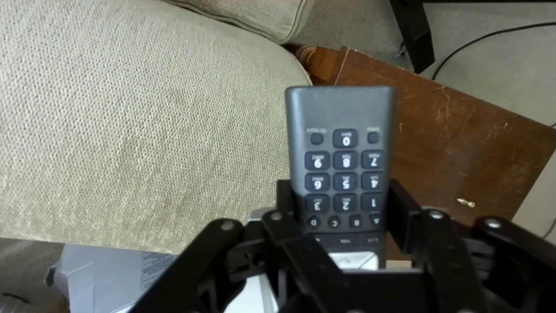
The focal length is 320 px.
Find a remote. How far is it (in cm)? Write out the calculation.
Location: (341, 167)
Edges: (290, 169), (389, 175)
Size in pixels = √((389 − 290)² + (175 − 169)²) = 99 px
True size ≈ 4.6 cm
Depth = focal length × true size ÷ size in pixels = 320 × 4.6 ÷ 99 = 14.9 cm
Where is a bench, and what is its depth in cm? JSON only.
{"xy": [460, 144], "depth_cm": 64.7}
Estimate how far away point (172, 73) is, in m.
0.33
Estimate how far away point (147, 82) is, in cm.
31.0
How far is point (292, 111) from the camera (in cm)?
14.1
